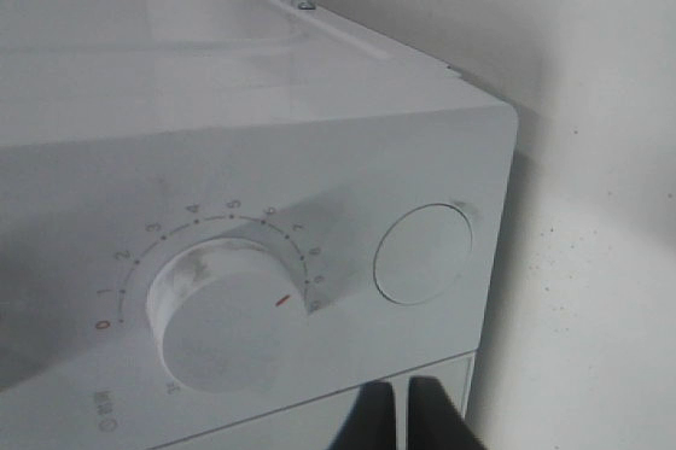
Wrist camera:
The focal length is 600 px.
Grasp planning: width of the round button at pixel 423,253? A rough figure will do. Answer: I'd estimate 0.03 metres.
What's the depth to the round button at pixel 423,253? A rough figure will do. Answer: Estimated at 0.19 metres.
